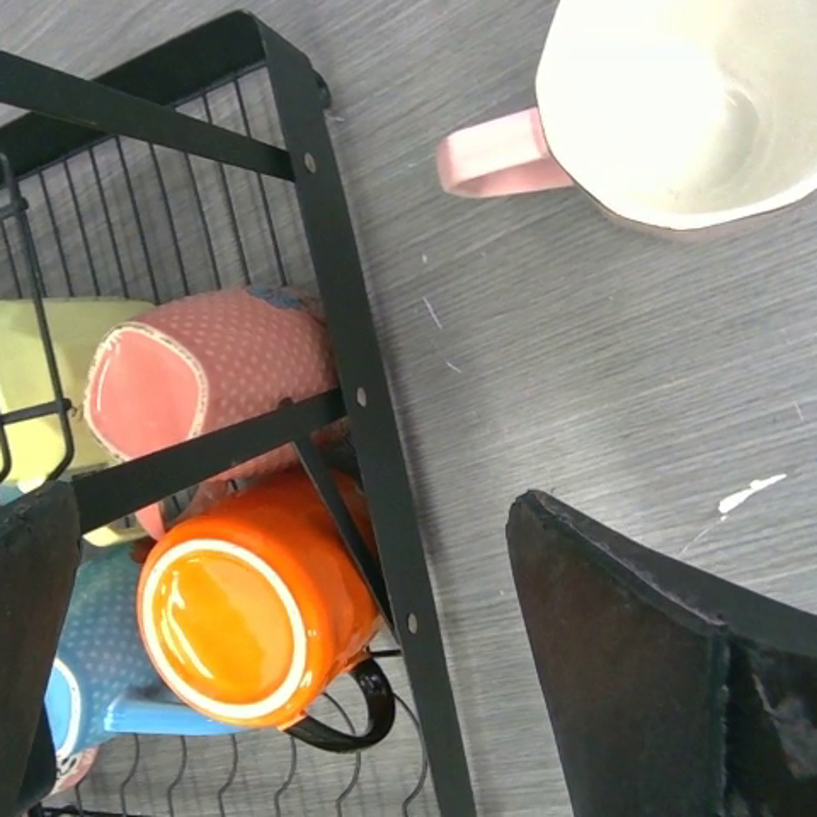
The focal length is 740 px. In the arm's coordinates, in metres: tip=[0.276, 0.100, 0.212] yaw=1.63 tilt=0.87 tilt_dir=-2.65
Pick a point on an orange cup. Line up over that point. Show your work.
Orange cup: pixel (257, 605)
Where the gripper would land: (493, 415)
Offset right in the picture ≈ -0.059 m
Offset up in the picture ≈ -0.061 m
Picture right, in the arm's axes = (cos(yaw), sin(yaw)) = (cos(1.63), sin(1.63)) = (-0.059, 0.998)
Picture up, in the arm's axes = (-sin(yaw), cos(yaw)) = (-0.998, -0.059)
Move = offset right × picture right + offset up × picture up = -0.059 × (-0.059, 0.998) + (-0.061) × (-0.998, -0.059) = (0.064, -0.055) m
New position = tip + move = (0.276, 0.100) + (0.064, -0.055) = (0.340, 0.045) m
Length of the move = √(0.064² + (-0.055)²) = 0.084 m
Lined up before moving (within 0.02 m)? 0.084 ≥ 0.02, so no
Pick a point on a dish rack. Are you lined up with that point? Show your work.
Dish rack: pixel (137, 182)
Where the gripper would land: (493, 415)
Offset right in the picture ≈ -0.187 m
Offset up in the picture ≈ 0.114 m
Picture right, in the arm's axes = (cos(yaw), sin(yaw)) = (cos(1.63), sin(1.63)) = (-0.059, 0.998)
Picture up, in the arm's axes = (-sin(yaw), cos(yaw)) = (-0.998, -0.059)
Move = offset right × picture right + offset up × picture up = -0.187 × (-0.059, 0.998) + 0.114 × (-0.998, -0.059) = (-0.103, -0.193) m
New position = tip + move = (0.276, 0.100) + (-0.103, -0.193) = (0.173, -0.093) m
Length of the move = √((-0.103)² + (-0.193)²) = 0.219 m
Lined up (within 0.02 m)? 0.219 ≥ 0.02, so no
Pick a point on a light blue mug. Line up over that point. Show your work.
Light blue mug: pixel (111, 698)
Where the gripper would land: (493, 415)
Offset right in the picture ≈ -0.122 m
Offset up in the picture ≈ -0.107 m
Picture right, in the arm's axes = (cos(yaw), sin(yaw)) = (cos(1.63), sin(1.63)) = (-0.059, 0.998)
Picture up, in the arm's axes = (-sin(yaw), cos(yaw)) = (-0.998, -0.059)
Move = offset right × picture right + offset up × picture up = -0.122 × (-0.059, 0.998) + (-0.107) × (-0.998, -0.059) = (0.114, -0.115) m
New position = tip + move = (0.276, 0.100) + (0.114, -0.115) = (0.390, -0.015) m
Length of the move = √(0.114² + (-0.115)²) = 0.162 m
Lined up before moving (within 0.02 m)? 0.162 ≥ 0.02, so no
